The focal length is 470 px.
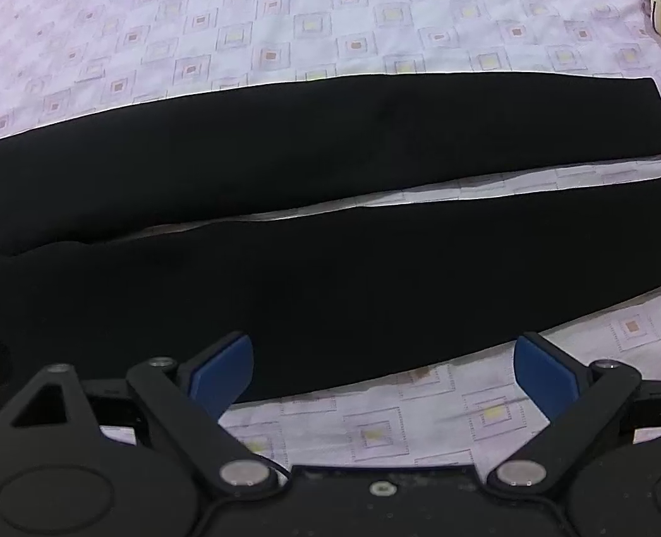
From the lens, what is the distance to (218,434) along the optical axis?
0.069 meters

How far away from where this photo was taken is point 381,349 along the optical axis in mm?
222

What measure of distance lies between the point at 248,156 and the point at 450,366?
166 millimetres

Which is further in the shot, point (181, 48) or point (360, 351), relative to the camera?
point (181, 48)

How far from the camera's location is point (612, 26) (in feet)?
0.925

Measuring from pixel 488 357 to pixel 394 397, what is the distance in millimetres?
51

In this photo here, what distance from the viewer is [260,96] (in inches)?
10.95

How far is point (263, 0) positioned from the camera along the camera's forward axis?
1.037 feet

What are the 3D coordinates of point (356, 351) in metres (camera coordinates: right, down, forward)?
(0.012, 0.041, 0.223)

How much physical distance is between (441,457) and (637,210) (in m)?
0.187

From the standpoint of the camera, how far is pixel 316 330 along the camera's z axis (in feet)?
0.747

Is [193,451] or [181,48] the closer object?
[193,451]

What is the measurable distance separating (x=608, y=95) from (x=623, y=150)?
0.153 ft

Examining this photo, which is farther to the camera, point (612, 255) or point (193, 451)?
point (612, 255)

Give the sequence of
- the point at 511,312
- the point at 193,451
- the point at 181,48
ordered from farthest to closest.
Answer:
the point at 181,48
the point at 511,312
the point at 193,451

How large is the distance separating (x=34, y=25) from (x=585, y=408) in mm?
530

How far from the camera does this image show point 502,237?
234 millimetres

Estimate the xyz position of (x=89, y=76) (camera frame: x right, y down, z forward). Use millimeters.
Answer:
(-203, -150, 311)

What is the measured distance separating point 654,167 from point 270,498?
308 millimetres

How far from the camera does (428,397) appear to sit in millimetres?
214

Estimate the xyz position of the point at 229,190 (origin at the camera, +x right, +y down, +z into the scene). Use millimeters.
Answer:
(-59, -44, 257)

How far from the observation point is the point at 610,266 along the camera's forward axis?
22.2 cm

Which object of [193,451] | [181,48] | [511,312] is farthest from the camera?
[181,48]
